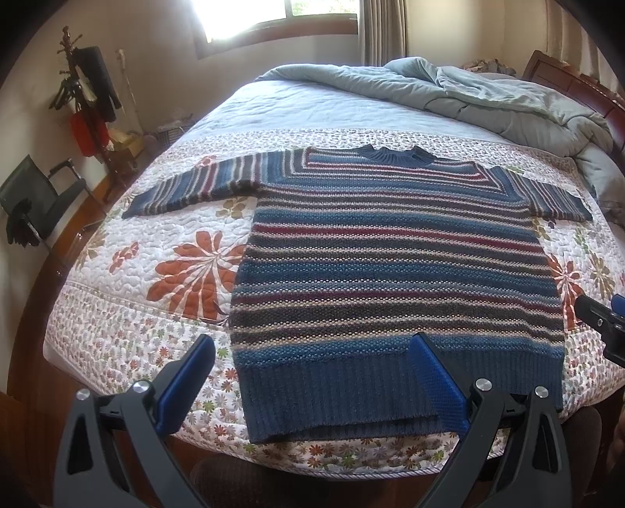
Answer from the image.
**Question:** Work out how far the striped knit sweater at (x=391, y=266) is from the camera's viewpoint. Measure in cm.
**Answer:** 29.9 centimeters

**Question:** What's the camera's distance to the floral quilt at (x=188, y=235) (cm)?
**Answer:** 37.6 centimeters

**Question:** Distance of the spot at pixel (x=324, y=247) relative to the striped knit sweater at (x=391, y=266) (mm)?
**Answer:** 94 millimeters

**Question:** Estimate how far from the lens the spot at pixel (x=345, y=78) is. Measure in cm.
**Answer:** 90.6 centimeters

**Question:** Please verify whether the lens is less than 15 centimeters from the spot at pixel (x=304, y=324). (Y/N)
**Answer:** N

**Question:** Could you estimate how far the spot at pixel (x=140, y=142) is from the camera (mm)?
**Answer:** 1668 millimeters

